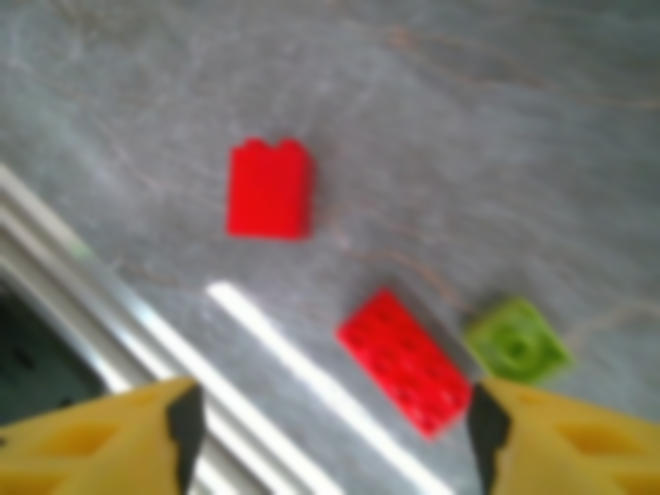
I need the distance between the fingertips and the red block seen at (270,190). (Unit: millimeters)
100 millimetres

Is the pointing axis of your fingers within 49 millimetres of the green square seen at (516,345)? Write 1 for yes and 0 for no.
0

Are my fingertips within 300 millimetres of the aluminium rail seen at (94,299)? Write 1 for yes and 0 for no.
1

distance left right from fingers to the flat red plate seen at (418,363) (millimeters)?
37 millimetres to the right

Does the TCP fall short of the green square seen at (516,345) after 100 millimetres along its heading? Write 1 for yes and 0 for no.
0

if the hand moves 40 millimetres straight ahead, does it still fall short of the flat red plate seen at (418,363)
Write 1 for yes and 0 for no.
1

